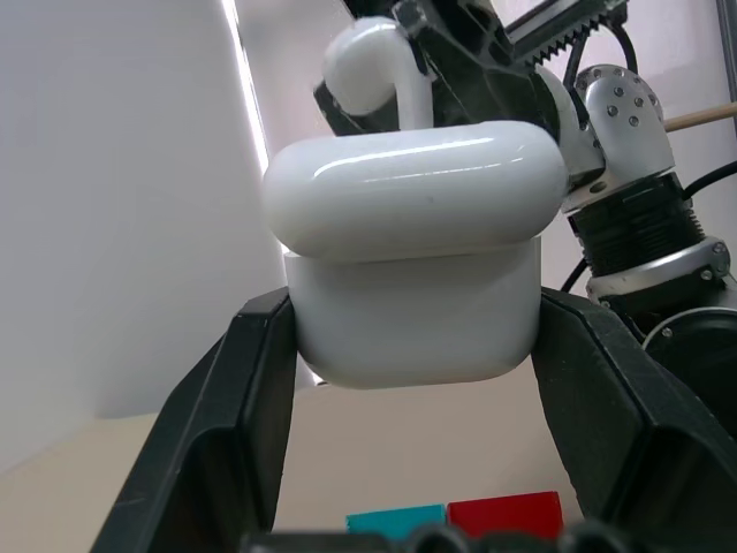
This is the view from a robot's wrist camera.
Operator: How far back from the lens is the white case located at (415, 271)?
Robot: The camera is 8.1 centimetres from the white case located at (415, 271).
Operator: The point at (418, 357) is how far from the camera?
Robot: About 8.7 centimetres.
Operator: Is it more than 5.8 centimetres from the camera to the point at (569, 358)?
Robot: Yes.
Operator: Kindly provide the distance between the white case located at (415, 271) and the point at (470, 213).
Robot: Around 1.7 centimetres, point to point.
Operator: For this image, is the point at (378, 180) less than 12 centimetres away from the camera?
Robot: Yes.
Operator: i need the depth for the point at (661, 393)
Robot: Close to 6.1 centimetres.
